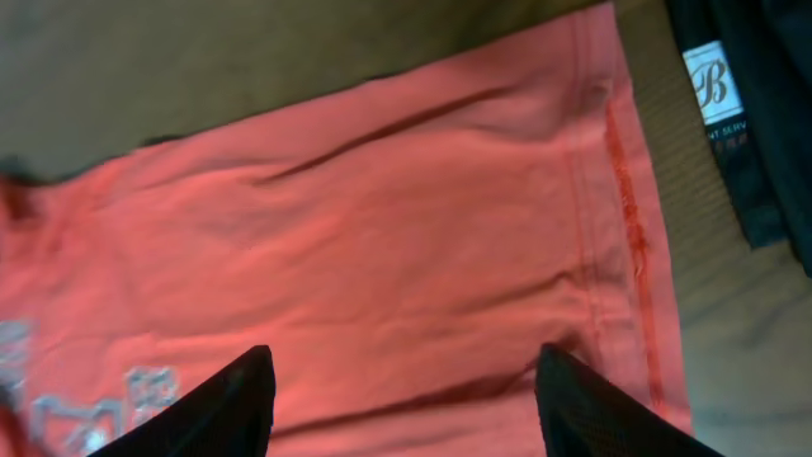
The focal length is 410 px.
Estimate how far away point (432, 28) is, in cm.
23.3
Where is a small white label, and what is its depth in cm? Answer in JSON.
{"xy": [706, 61], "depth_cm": 19.5}
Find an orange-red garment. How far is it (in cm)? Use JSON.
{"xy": [404, 229], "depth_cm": 24.9}
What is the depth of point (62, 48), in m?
0.314
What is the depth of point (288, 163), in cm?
26.7
